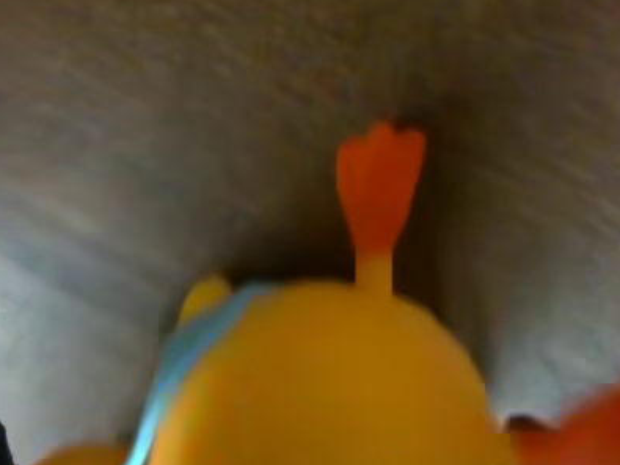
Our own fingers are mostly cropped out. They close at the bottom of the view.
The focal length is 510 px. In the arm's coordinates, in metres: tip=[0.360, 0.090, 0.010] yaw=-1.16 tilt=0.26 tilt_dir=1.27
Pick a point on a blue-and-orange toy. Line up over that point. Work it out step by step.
Blue-and-orange toy: at (324, 439)
Where the gripper would land: (278, 390)
Error right in the picture ~ 0.012 m
Error up in the picture ~ 0.019 m (measured parallel to the ground, though from here the point appears below the landing spot)
Picture right, in the arm's axes = (cos(yaw), sin(yaw)) = (cos(-1.16), sin(-1.16)) = (0.399, -0.917)
Picture up, in the arm's axes = (-sin(yaw), cos(yaw)) = (0.917, 0.399)
Move = error right * picture right + error up * picture up = 0.012 * (0.399, -0.917) + 0.019 * (0.917, 0.399) = (0.022, -0.003) m
Target = tip + move = (0.360, 0.090) + (0.022, -0.003) = (0.382, 0.087) m
Distance to move = sqrt(0.022**2 + (-0.003)**2) = 0.022 m
Lined up before moving (within 0.02 m)? 0.022 >= 0.02, so no
